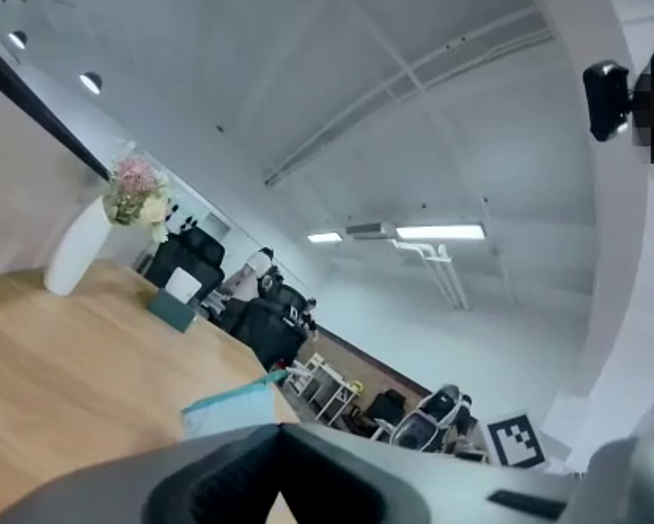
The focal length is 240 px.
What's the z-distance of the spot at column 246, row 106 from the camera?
It's about 3.760 metres away.
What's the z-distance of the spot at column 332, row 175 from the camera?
It's about 4.098 metres away.
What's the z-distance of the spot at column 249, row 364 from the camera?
It's about 0.824 metres away.
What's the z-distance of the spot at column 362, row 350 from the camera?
It's about 4.098 metres away.
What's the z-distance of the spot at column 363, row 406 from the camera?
It's about 3.362 metres away.
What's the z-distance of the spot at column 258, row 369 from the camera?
It's about 0.861 metres away.
